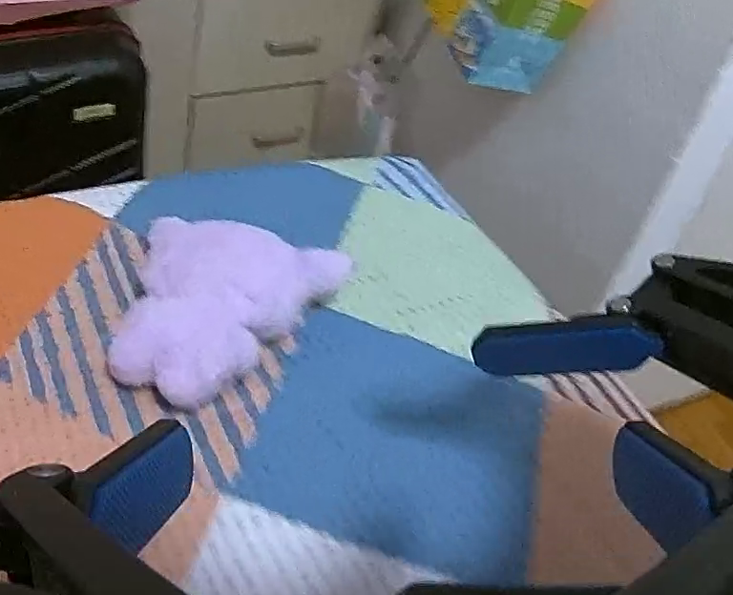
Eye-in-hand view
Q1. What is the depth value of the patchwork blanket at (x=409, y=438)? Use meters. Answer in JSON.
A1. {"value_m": 0.307}

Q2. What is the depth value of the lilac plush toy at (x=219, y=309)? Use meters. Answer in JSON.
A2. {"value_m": 0.290}

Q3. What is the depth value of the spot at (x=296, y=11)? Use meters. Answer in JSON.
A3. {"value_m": 1.103}

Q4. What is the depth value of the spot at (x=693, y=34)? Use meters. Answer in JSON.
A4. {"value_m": 0.688}

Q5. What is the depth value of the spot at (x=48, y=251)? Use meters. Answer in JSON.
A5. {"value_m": 0.337}

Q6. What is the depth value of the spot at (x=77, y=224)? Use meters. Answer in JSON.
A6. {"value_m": 0.356}

